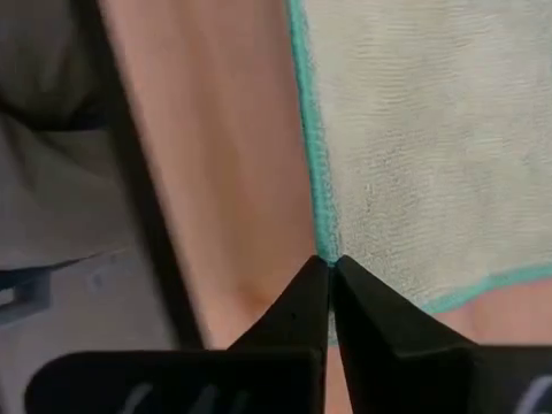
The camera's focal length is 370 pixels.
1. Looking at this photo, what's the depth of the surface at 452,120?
155 mm
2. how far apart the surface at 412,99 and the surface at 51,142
464 mm
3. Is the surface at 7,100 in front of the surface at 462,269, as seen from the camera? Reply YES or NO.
NO
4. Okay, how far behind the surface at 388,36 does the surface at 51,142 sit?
323 mm
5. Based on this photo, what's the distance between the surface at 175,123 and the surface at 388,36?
110 mm
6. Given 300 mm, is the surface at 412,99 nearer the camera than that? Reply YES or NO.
YES
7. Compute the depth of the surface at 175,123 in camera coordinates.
193 mm
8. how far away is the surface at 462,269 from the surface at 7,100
552 mm
